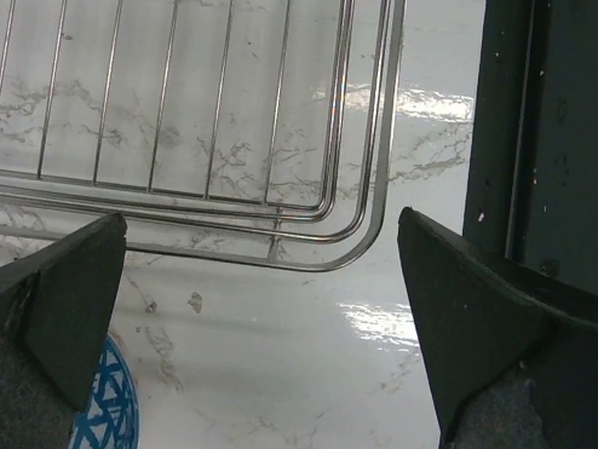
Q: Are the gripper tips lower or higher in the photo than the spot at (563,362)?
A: higher
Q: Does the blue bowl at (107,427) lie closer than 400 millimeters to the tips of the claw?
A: yes
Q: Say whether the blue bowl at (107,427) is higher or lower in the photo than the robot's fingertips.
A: lower
